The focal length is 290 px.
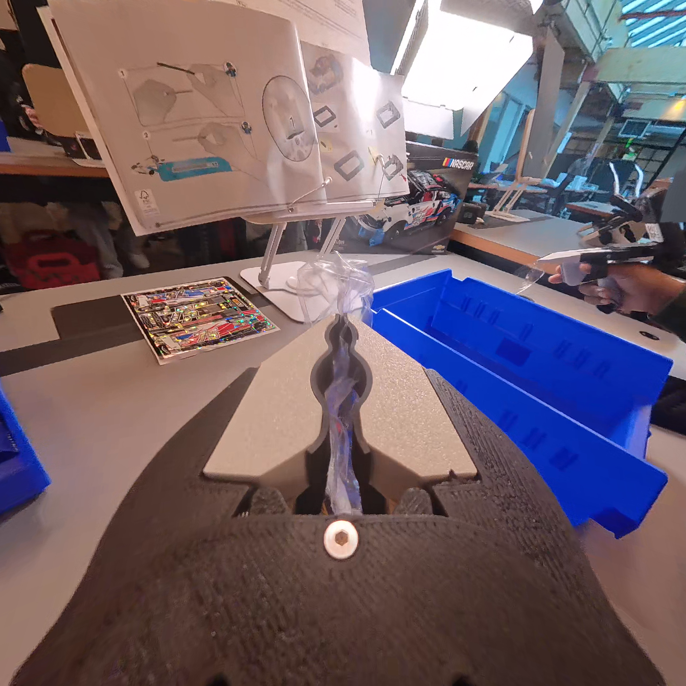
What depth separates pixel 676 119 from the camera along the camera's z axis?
4523mm

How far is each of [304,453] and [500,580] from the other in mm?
43

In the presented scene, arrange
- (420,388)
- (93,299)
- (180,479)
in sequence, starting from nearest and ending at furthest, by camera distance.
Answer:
(180,479)
(420,388)
(93,299)

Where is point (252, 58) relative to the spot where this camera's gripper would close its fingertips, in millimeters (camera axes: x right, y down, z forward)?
(-98, -293, 158)

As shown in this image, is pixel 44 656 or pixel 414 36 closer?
pixel 44 656

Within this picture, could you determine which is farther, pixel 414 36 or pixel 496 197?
pixel 496 197

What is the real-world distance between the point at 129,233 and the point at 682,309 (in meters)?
2.48

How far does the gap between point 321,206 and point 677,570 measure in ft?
1.72

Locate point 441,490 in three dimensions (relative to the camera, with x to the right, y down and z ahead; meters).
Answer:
(0.021, 0.032, 0.062)

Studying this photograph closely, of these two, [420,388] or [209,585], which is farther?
[420,388]

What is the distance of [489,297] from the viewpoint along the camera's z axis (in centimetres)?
42.6

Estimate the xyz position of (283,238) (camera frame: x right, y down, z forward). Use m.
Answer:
(-0.198, -0.348, 0.961)

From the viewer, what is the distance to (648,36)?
451.3 cm

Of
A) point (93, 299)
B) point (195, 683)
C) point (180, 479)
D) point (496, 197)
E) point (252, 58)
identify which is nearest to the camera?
point (195, 683)

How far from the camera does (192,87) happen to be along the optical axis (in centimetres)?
28.8

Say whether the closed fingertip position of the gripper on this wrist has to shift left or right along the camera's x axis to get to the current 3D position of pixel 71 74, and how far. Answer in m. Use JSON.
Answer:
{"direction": "left", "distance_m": 0.249}

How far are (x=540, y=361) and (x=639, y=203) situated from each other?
1.147 feet

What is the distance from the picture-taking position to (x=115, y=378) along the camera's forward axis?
31.4cm

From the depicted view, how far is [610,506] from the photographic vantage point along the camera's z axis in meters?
0.22

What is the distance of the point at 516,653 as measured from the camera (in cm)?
3.9

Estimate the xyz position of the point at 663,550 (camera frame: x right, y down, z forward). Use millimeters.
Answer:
(276, 179, 248)

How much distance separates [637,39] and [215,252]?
7.47 meters

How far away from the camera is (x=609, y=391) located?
0.35 metres

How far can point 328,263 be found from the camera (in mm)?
170

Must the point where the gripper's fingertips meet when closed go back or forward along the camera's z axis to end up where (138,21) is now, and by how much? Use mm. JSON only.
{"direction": "forward", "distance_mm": 112}

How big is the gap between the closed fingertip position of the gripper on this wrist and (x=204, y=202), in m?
0.26

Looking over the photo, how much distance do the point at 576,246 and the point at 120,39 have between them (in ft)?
4.08
